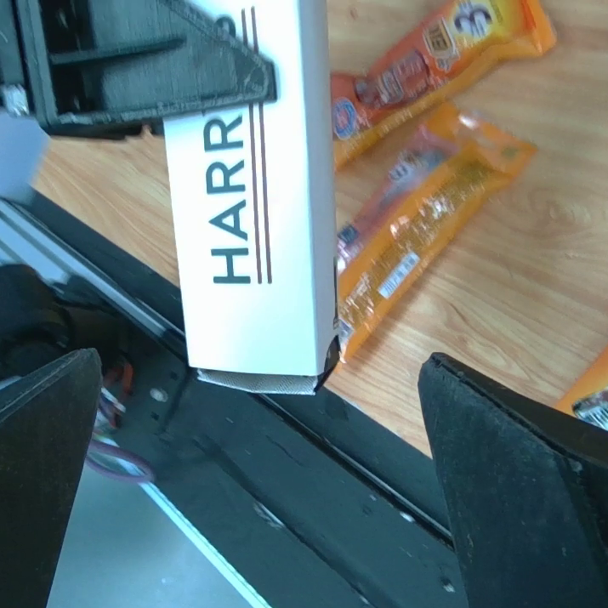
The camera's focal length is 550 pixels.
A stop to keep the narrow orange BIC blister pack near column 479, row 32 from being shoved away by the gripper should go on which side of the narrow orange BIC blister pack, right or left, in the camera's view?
right
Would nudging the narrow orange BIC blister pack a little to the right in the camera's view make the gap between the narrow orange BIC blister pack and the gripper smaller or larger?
larger
